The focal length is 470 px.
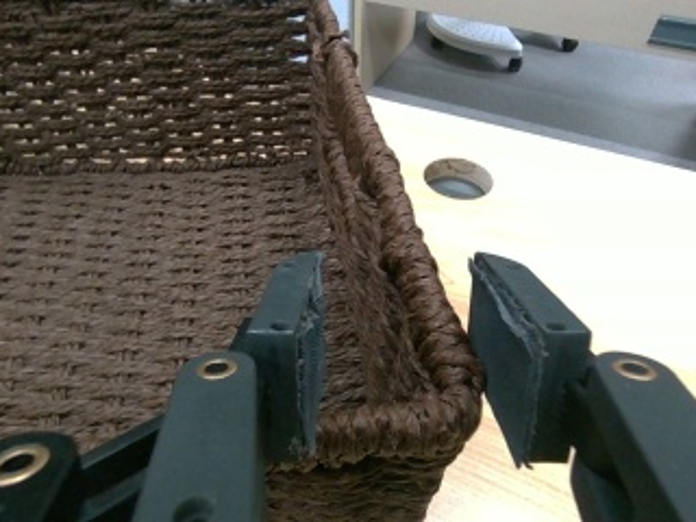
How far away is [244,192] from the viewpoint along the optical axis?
30.2 cm

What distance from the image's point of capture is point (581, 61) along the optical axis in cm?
183.3

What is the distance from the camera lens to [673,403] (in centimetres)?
6.0

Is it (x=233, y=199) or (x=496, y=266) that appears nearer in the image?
(x=496, y=266)

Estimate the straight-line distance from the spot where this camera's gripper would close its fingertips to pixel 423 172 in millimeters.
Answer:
246

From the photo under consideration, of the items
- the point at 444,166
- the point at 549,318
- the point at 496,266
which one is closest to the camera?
the point at 549,318

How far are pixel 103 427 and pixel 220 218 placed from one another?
5.18 inches

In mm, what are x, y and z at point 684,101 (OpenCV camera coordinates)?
(1183, -563, 1627)

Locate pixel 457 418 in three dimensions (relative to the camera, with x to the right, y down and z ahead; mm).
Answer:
(20, 29, 85)

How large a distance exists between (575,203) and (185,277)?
0.257 metres

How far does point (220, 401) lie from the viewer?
63 millimetres

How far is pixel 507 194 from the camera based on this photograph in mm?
327

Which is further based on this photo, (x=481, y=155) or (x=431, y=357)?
(x=481, y=155)

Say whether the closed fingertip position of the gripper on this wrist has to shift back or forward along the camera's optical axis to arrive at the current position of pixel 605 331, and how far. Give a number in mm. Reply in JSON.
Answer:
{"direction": "forward", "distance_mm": 134}

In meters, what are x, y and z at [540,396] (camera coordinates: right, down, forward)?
(0.030, 0.021, 0.072)

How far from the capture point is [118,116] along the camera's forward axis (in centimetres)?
30.0

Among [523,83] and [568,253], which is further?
[523,83]

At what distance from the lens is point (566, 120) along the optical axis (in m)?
1.517

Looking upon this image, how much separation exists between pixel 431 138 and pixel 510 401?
321 mm

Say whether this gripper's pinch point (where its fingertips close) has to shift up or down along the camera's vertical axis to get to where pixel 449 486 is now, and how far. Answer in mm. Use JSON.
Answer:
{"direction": "down", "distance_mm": 84}

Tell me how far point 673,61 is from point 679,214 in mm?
2031

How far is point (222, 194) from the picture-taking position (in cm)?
30.0

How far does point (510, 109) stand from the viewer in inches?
61.37

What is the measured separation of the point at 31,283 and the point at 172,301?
7.7 cm

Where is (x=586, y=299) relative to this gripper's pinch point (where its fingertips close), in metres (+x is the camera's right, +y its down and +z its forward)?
(0.123, 0.013, 0.150)

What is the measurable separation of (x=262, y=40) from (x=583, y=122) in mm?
1507

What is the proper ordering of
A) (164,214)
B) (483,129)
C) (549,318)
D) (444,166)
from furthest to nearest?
(483,129), (444,166), (164,214), (549,318)
